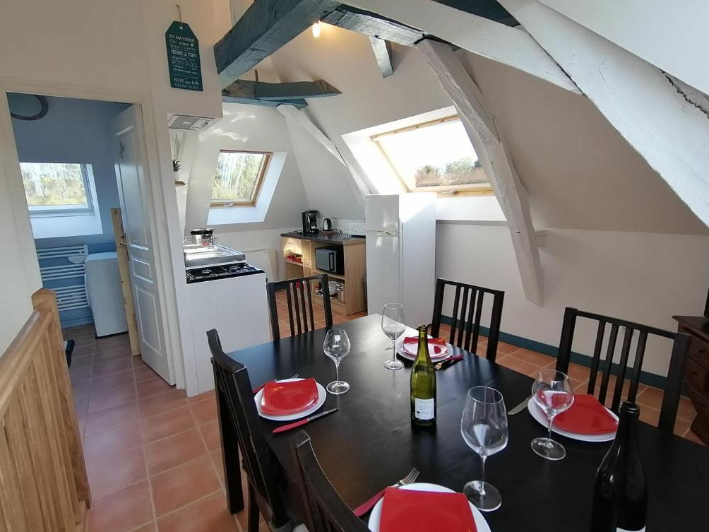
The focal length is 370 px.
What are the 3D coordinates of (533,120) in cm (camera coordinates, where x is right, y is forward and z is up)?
(116, 238, 95)

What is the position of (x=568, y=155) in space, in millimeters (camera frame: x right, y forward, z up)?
(1415, 2421, 728)

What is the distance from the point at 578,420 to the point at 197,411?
7.50ft

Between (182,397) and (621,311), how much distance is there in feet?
11.0

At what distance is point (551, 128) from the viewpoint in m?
2.34

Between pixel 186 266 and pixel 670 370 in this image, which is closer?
pixel 670 370

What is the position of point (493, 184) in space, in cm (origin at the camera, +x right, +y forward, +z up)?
(104, 273, 61)

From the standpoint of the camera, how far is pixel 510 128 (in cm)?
254

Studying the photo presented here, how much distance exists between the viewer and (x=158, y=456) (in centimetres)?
206

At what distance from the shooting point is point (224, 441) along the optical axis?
154 cm

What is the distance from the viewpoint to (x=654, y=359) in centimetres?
265

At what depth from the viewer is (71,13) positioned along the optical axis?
206cm

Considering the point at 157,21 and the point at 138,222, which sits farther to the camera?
the point at 138,222

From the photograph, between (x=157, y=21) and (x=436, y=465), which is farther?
(x=157, y=21)

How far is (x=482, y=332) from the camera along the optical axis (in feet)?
12.3

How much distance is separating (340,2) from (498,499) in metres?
1.93

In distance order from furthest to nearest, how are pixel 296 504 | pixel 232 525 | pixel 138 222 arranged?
pixel 138 222 > pixel 232 525 > pixel 296 504

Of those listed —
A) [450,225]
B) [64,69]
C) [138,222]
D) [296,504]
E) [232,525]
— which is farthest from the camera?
[450,225]

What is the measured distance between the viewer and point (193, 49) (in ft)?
8.03

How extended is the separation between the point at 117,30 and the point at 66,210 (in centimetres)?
275

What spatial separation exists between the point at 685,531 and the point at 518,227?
7.54 ft

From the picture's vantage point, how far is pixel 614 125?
1.29 meters

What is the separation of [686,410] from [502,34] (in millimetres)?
2586
